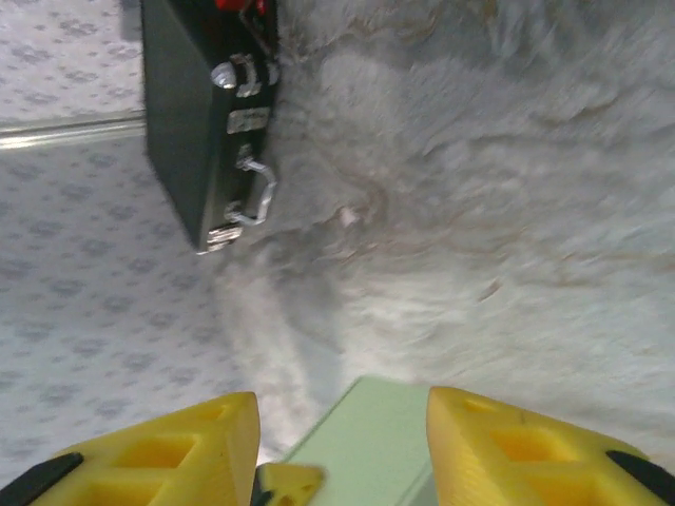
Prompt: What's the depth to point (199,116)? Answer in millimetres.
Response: 410 mm

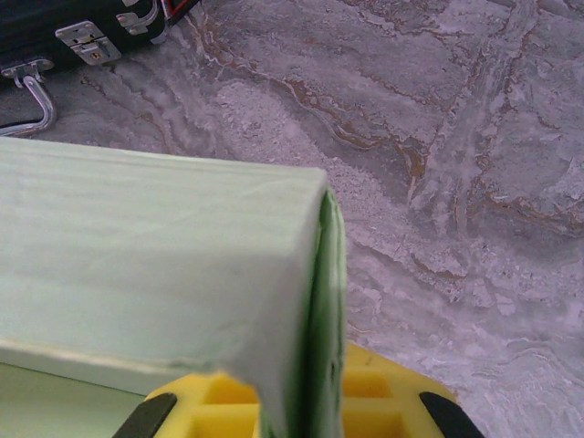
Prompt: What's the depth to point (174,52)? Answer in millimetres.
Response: 282 mm

